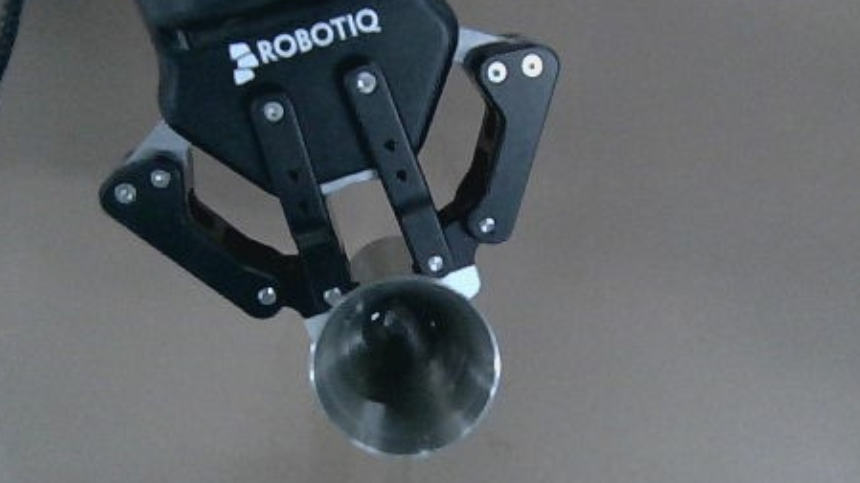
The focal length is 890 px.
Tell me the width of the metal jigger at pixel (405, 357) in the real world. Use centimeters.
Probably around 4.5 centimeters.
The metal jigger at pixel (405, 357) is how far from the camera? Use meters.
It's about 0.249 meters away.
